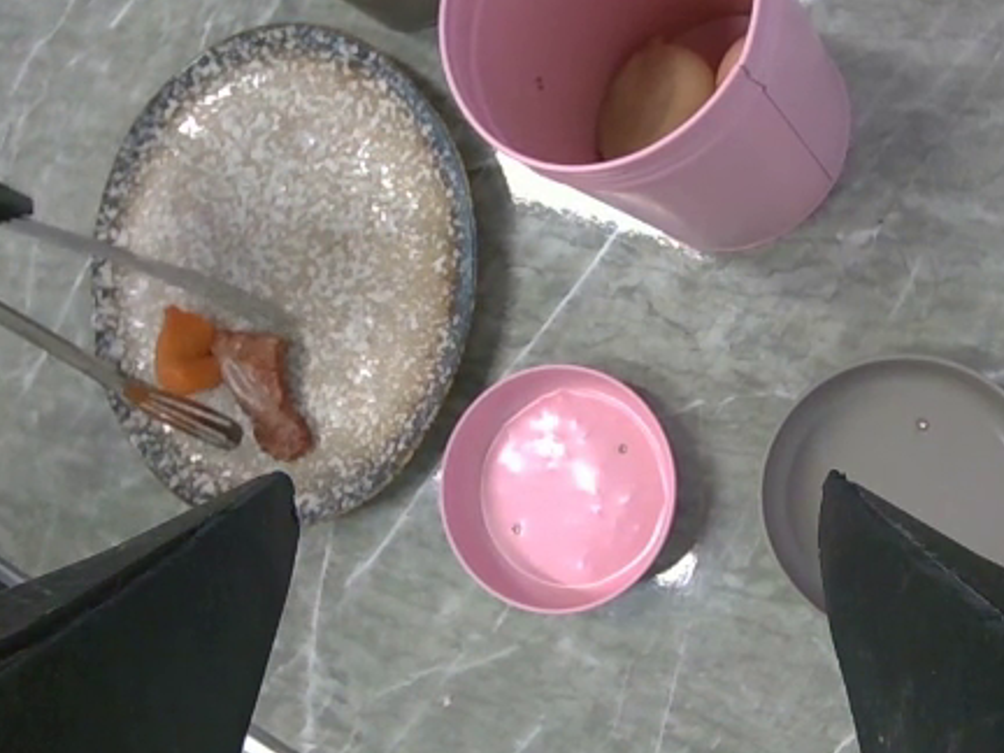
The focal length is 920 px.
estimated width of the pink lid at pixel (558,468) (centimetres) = 11.1
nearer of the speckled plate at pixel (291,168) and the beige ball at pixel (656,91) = beige ball
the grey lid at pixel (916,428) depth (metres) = 0.373
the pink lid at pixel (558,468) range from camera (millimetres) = 436
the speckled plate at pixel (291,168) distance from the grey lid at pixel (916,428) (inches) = 14.0
